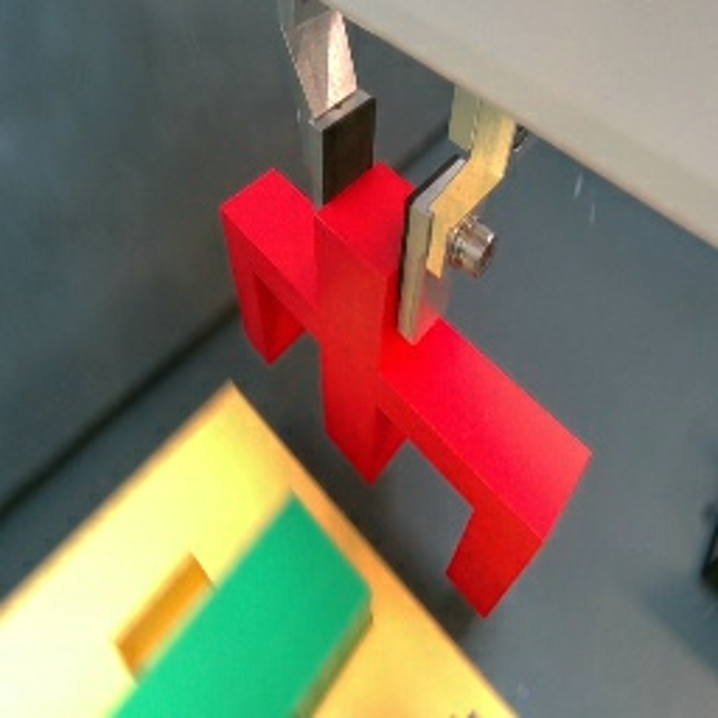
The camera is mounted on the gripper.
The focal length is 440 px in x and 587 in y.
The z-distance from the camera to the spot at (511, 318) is 296 mm.
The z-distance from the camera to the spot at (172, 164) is 269 mm.
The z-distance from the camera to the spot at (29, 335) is 231 mm.
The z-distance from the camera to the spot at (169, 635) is 175 mm.
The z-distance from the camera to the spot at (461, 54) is 70 mm.
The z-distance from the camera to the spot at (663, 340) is 286 mm.
